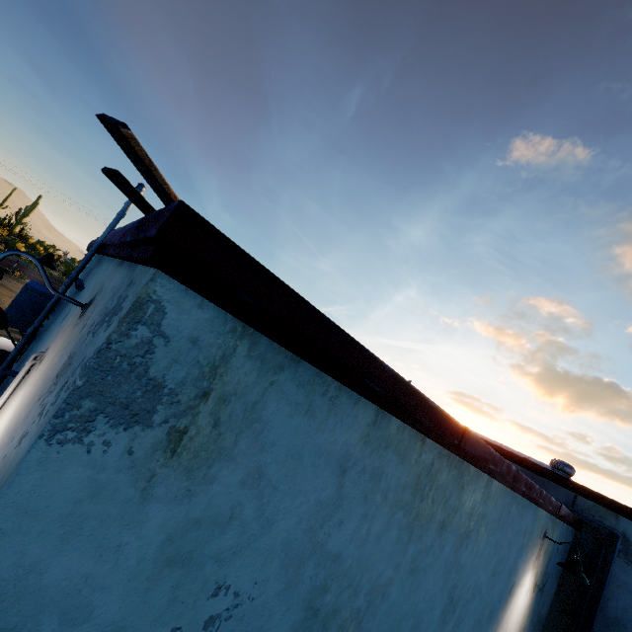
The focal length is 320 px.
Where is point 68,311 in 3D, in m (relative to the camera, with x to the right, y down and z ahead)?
(-2.26, -0.04, 2.88)

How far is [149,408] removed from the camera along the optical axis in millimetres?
1333

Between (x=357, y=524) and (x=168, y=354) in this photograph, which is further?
(x=357, y=524)

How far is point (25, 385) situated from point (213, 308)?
1.78 m

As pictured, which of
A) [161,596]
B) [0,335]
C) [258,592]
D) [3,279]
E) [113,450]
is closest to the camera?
[113,450]

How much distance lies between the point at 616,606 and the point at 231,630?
9.68 meters

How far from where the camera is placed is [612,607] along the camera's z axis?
684cm

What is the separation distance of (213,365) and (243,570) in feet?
4.07

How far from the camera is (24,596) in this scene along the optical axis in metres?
1.18

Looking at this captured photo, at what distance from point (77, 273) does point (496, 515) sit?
5.89 metres

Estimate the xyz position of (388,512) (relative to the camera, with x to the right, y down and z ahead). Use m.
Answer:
(0.59, 1.60, 2.57)

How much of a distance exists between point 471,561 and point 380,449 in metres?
2.89

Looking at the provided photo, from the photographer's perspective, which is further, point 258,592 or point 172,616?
point 258,592

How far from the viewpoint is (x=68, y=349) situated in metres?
1.71

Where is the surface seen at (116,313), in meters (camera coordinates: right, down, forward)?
(-0.85, -0.01, 1.34)

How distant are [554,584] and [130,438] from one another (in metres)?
10.3

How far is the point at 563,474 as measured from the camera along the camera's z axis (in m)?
9.19

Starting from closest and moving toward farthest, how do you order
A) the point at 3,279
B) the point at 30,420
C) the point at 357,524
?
the point at 30,420, the point at 357,524, the point at 3,279

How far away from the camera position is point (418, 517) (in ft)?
9.47

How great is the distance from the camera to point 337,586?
233 cm

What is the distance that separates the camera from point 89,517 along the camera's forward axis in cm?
127

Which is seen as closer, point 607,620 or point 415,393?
point 415,393

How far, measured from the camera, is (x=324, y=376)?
1900 mm
